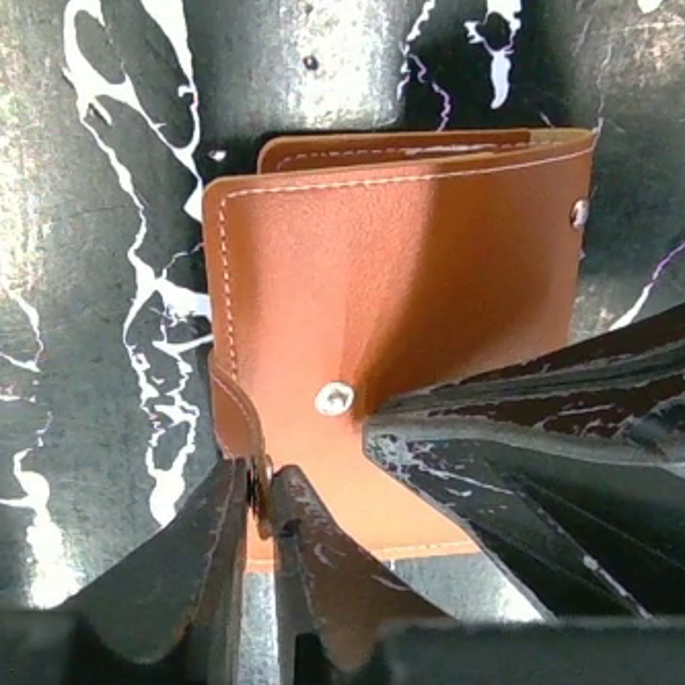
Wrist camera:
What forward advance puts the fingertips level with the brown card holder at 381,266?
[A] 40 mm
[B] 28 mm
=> A
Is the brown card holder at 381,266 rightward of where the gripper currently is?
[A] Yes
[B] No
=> A
